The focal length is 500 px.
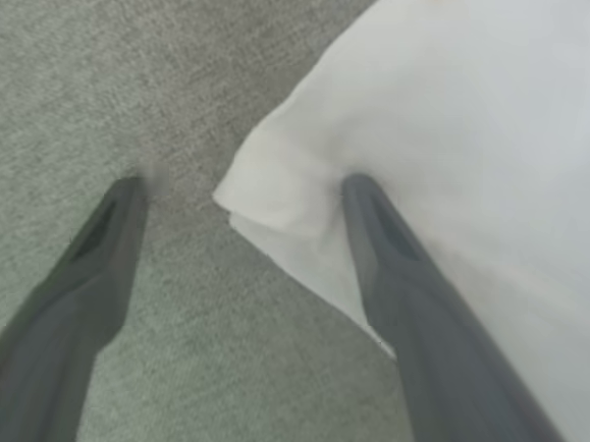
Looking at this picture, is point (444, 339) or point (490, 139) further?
point (490, 139)

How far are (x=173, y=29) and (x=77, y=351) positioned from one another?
0.06 metres

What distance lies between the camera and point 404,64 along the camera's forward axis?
0.09m

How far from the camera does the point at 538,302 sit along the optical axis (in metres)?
0.11

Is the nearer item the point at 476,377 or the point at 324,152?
the point at 476,377

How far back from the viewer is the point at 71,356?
0.07 metres

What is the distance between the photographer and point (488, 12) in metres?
0.09

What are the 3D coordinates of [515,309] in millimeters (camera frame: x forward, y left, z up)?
(107, -45, -18)

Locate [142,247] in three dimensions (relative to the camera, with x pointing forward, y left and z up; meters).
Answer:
(0.104, 0.032, -0.006)

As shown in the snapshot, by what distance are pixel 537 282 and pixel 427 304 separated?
4.1cm

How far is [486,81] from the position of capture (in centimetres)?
9.4

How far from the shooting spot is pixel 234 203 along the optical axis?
10.2cm

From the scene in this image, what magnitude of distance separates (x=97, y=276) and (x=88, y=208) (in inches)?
1.17

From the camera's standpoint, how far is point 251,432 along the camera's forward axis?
0.11 meters

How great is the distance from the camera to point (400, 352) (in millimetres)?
79

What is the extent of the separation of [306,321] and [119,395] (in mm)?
45

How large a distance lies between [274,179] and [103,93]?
1.56 inches

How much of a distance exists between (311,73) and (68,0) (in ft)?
0.17

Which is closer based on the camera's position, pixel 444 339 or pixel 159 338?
pixel 444 339

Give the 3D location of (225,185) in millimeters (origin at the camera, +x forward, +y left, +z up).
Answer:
(101, 14, 7)

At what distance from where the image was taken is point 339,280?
0.344 feet
